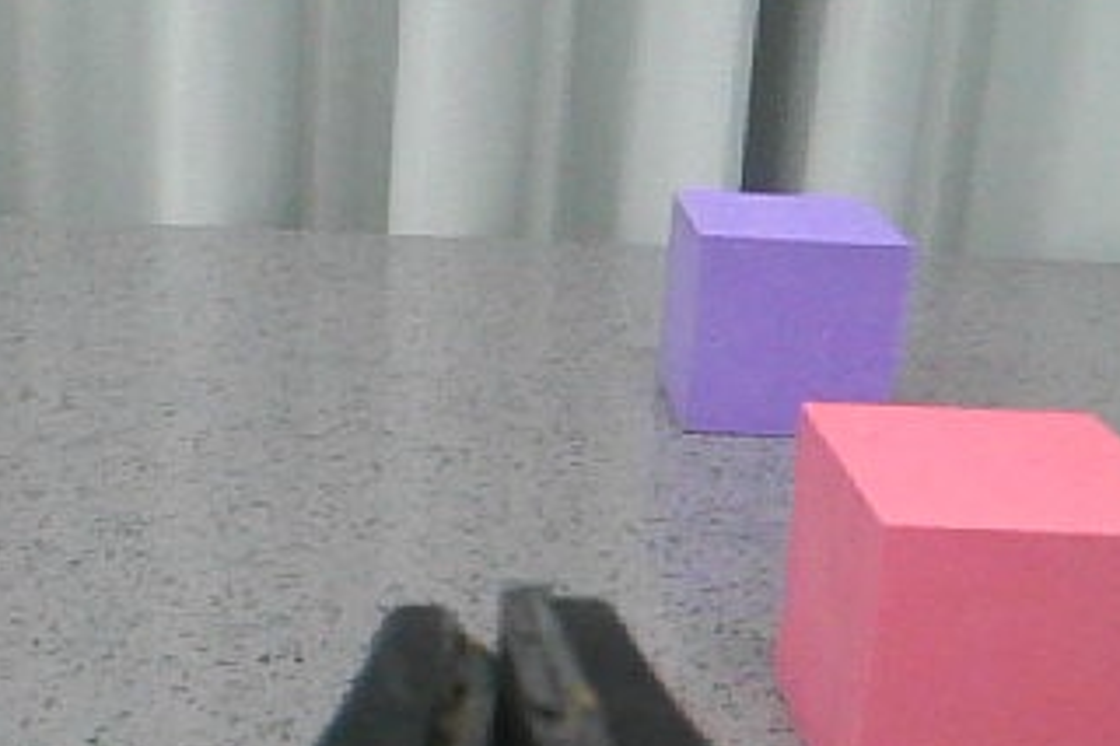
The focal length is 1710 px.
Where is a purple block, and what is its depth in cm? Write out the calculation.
Pixel: (785, 281)
Edges: (779, 432), (793, 197)
Apparent size = √((793 − 779)² + (432 − 197)²) = 235 px
Actual size ≈ 7.2 cm
Distance from the camera = focal length × actual size / apparent size = 1710 × 7.2 / 235 = 52.4 cm
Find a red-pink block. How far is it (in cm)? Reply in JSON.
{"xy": [1002, 593], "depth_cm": 29.3}
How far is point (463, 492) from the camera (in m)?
0.449
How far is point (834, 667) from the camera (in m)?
0.319
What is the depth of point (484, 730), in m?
0.108
